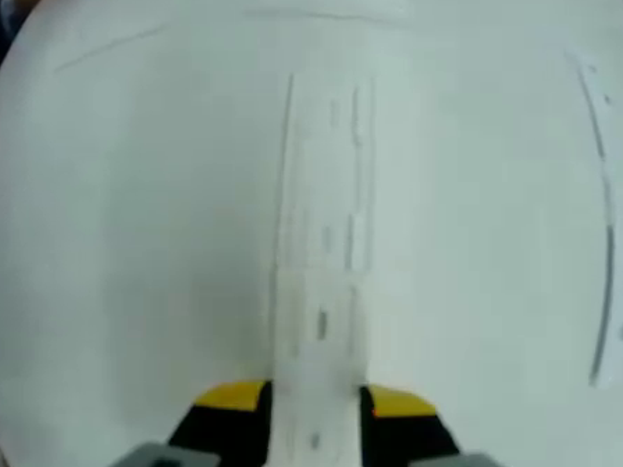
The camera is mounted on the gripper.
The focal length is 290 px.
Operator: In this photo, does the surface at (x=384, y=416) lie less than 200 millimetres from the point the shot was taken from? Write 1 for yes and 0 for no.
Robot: 1
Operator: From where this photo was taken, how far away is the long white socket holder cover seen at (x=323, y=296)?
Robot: 117 millimetres.
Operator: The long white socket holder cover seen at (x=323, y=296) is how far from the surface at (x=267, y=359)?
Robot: 36 millimetres.
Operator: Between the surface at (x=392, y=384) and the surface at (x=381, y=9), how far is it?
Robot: 198 millimetres.
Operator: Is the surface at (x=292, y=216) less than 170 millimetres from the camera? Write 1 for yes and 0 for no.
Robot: 1
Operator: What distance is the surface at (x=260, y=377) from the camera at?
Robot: 115 millimetres.
